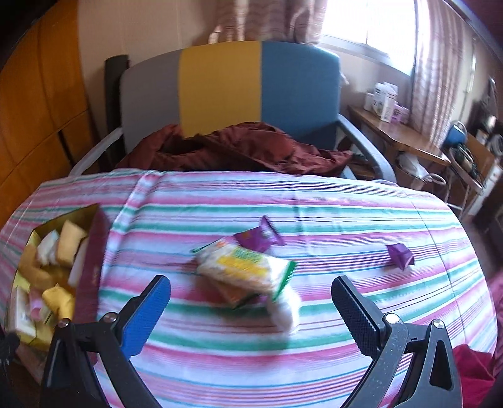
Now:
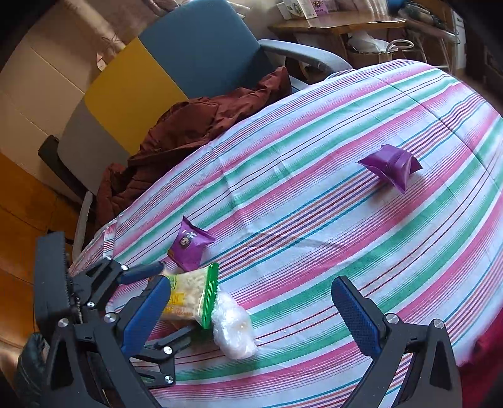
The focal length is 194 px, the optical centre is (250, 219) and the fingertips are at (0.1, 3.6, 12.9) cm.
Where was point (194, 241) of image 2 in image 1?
[269, 237]
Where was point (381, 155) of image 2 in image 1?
[398, 247]
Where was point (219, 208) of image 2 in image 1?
[288, 226]
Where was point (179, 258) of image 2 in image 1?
[255, 243]
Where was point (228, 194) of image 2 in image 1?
[298, 221]
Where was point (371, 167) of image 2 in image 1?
[391, 250]
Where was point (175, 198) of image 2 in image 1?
[247, 196]
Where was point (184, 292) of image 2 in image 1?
[265, 269]
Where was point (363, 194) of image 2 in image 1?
[379, 264]
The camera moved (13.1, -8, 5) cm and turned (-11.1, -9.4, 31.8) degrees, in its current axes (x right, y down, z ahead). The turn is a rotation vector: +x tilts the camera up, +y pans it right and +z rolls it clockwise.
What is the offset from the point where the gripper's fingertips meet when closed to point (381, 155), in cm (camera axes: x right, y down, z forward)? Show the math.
Same point in image 1: (398, 247)
Lens distortion: too large to triangulate
Depth by eye ≈ 14.6 cm
Right of the camera ≈ 12.5 cm
Down from the camera ≈ -6.1 cm
Offset = (right, down, depth) - fingertips = (12.5, -6.1, 14.6) - (0.1, 3.6, 12.9) = (12.4, -9.7, 1.7) cm
Would closing now pinch that exact spot? no
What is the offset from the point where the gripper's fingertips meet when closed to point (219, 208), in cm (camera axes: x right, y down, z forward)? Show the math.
Same point in image 1: (288, 226)
Lens distortion: small
Without the rotation = (288, 226) rotated by (11.1, 9.4, -31.8) degrees = (309, 158)
Disparity in x = 309 - 219 = 90 px
Pixels from centre = 309 - 250 = 59 px
Depth = (focal length * move right - pixels from centre * move ahead) / disparity = (194 * 13.1 - 59 * 5) / 90 = (2541.4 - 295) / 90 = 2246.4 / 90 = 25.0 cm
Right of the camera = (x - centre x) * depth / focal length = (219 - 250) * 25.0 / 194 = -4.0 cm
Down from the camera = (y - centre y) * depth / focal length = (208 - 219) * 25.0 / 194 = -1.4 cm
Offset = (right, down, depth) - fingertips = (-4.0, -1.4, 25.0) - (0.1, 3.6, 12.9) = (-4.1, -5.0, 12.1) cm
Would closing now pinch that exact spot? no
